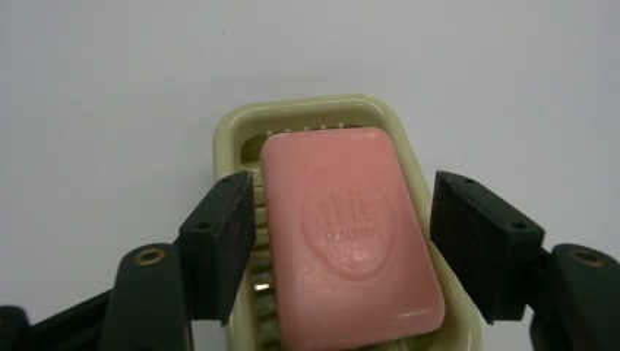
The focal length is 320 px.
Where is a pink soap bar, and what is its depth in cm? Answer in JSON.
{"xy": [360, 297], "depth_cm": 9.5}
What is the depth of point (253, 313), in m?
0.107
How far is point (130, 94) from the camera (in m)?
0.182
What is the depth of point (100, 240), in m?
0.143
